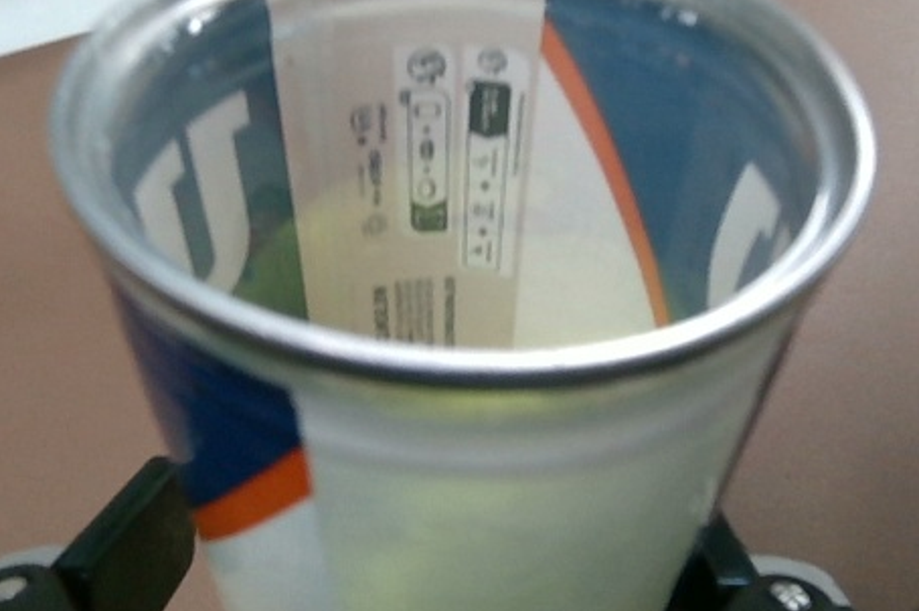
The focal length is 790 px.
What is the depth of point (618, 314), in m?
0.157
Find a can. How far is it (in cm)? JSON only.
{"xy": [468, 324], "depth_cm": 17.0}
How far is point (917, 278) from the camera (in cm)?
39.8
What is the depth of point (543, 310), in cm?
16.5
